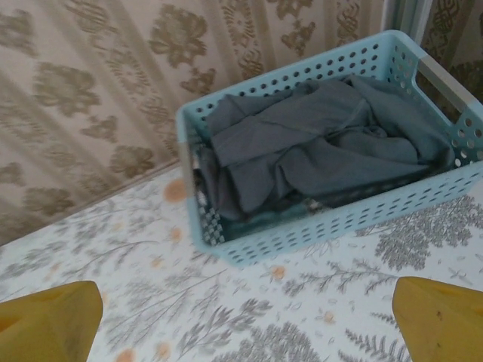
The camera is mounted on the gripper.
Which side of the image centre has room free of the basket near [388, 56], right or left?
Left

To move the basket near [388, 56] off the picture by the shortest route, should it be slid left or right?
Right

